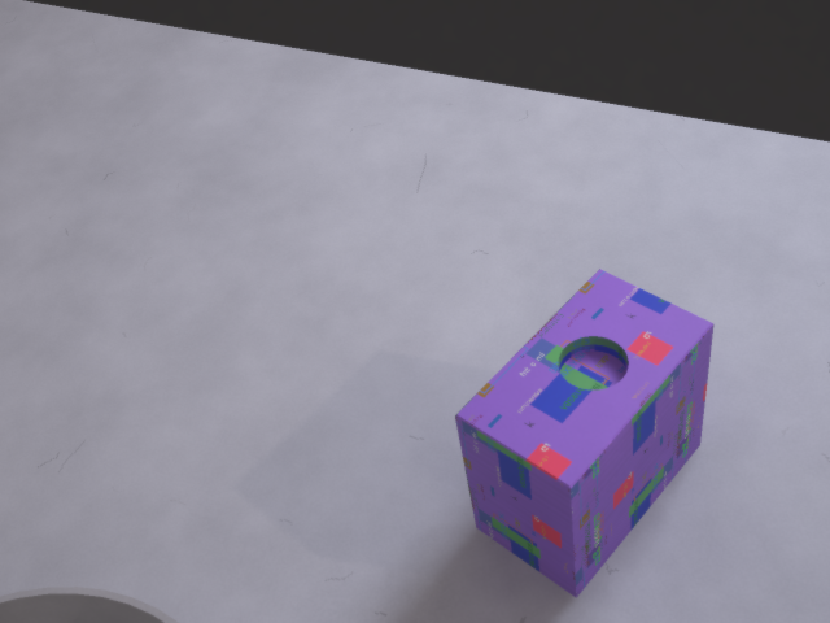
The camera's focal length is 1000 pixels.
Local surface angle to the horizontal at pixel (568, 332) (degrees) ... 0
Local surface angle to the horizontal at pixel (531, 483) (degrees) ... 90
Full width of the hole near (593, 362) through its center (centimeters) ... 2
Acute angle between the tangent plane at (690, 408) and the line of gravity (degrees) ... 0
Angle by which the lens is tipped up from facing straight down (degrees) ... 43
